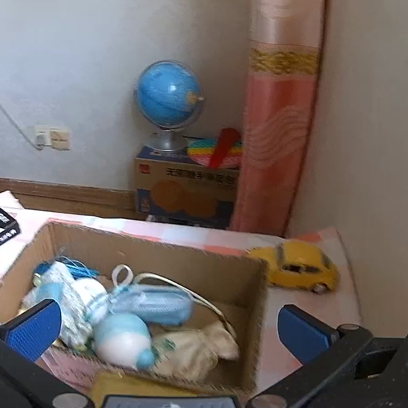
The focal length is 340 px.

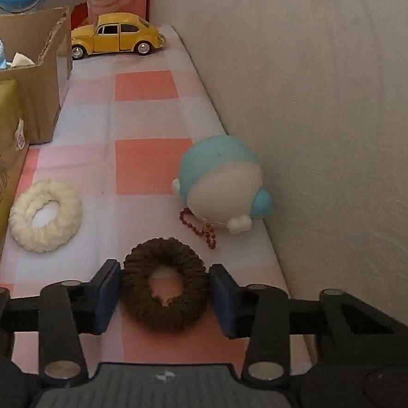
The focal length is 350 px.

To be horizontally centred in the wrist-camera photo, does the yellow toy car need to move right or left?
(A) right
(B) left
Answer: (A)
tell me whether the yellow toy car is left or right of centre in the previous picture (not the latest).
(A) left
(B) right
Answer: (B)
